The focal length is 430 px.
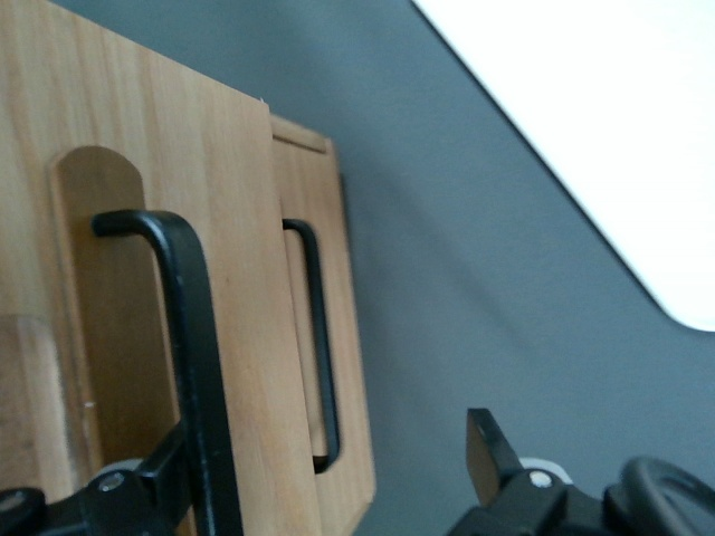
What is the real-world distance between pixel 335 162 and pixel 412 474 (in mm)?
299

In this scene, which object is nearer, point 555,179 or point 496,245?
point 555,179

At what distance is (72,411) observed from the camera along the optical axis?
12.6 cm

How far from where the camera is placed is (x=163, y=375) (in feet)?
0.495

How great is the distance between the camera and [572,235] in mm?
331

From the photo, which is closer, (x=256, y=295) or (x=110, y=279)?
(x=110, y=279)

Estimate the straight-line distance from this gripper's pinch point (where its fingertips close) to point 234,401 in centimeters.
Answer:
5.6

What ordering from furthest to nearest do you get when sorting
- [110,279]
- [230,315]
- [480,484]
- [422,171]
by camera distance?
[422,171]
[230,315]
[110,279]
[480,484]

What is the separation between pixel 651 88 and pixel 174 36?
1.489 ft

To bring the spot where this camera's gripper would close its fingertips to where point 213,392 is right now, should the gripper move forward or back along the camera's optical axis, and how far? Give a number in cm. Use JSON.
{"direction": "back", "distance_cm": 3.3}

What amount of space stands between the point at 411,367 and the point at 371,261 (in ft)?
0.339

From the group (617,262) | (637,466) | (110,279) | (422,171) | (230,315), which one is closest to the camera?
(637,466)

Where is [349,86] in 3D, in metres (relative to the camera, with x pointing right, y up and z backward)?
(-0.012, 0.165, -0.389)

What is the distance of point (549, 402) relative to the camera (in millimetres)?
349

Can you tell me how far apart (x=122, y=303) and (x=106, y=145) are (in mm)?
55

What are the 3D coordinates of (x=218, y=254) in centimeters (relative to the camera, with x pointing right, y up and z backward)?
(-6.4, 0.6, -19.0)

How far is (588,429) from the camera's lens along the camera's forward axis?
1.112ft

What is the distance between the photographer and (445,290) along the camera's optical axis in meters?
0.373

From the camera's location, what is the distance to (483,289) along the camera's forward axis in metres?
0.361

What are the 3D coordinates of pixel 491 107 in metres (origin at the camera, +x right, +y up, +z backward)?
(0.103, 0.130, -0.345)

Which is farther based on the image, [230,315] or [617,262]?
[617,262]

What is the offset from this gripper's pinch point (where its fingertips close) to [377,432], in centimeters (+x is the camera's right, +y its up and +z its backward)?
(2.4, -10.4, -25.6)

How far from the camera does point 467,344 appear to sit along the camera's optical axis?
14.56 inches

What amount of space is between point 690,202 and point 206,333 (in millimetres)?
333

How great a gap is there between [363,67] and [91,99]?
11.16 inches

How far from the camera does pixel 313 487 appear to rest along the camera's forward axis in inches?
9.23

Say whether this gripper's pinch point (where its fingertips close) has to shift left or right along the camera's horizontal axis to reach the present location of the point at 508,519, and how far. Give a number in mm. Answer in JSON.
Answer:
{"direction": "right", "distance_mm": 37}
